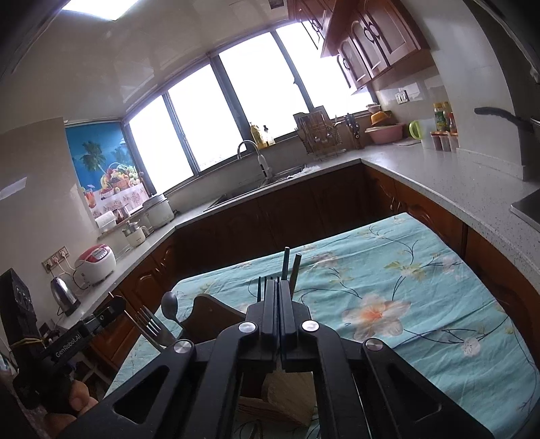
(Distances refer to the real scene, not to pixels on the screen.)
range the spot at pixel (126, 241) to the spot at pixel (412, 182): 2.00 m.
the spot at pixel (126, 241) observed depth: 1.50 m.
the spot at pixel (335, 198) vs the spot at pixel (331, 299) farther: The spot at pixel (335, 198).
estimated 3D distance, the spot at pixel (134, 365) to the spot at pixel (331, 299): 0.48 m.
